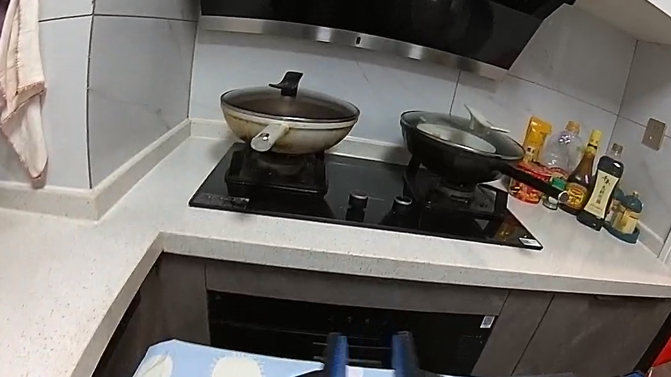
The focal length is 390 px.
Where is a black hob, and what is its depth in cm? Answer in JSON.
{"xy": [320, 187], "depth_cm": 85.4}
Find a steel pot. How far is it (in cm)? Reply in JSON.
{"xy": [280, 118], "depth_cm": 72.4}
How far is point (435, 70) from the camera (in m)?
1.082
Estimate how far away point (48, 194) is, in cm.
53.1
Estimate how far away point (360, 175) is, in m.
1.006
